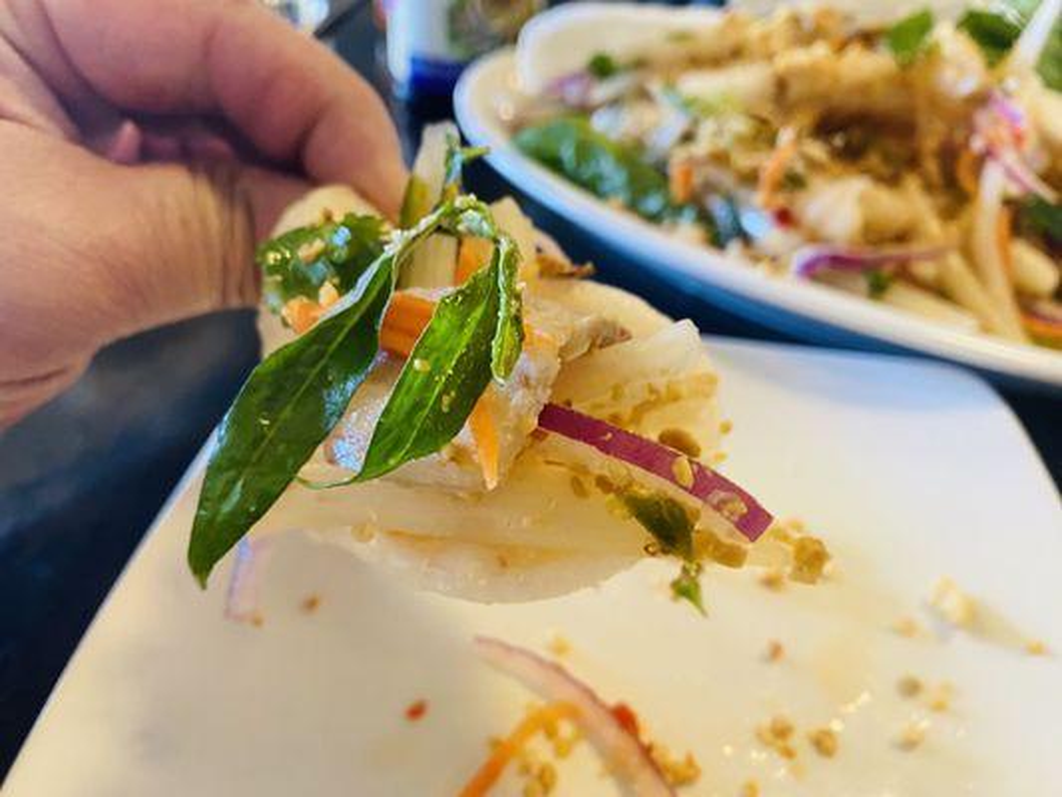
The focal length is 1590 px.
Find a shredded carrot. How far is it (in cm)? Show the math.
Position in the image: (487, 439)
Edges: (485, 391), (491, 489)
Apparent size = √((491 − 485)² + (489 − 391)²) = 98 px
True size ≈ 1.0 cm
Depth = focal length × true size ÷ apparent size = 1590 × 1.0 ÷ 98 = 16.2 cm
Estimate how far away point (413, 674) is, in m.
0.215
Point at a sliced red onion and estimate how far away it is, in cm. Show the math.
Position in the image: (660, 467)
Edges: (544, 407), (770, 521)
Apparent size = √((770 − 544)² + (521 − 407)²) = 253 px
True size ≈ 2.8 cm
Depth = focal length × true size ÷ apparent size = 1590 × 2.8 ÷ 253 = 17.6 cm
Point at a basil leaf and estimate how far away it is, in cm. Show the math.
Position in the image: (283, 417)
Edges: (188, 560), (391, 254)
Apparent size = √((391 − 188)² + (560 − 254)²) = 367 px
True size ≈ 3.9 cm
Depth = focal length × true size ÷ apparent size = 1590 × 3.9 ÷ 367 = 16.9 cm
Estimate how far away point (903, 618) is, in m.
0.223
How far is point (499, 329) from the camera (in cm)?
16.2
